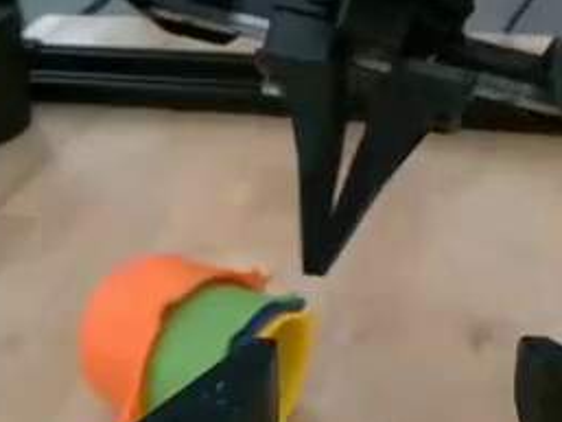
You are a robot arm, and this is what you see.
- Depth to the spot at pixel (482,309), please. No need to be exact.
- approx. 40 centimetres
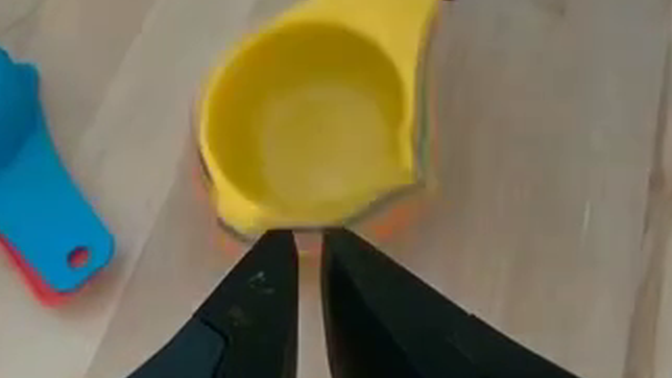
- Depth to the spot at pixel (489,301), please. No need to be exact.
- approx. 27 centimetres
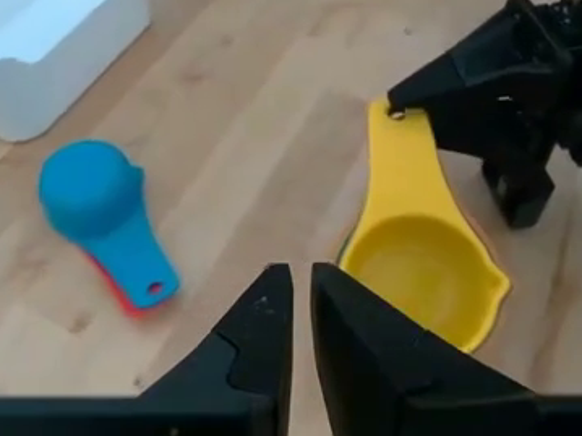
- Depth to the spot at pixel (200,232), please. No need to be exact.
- approx. 34 centimetres
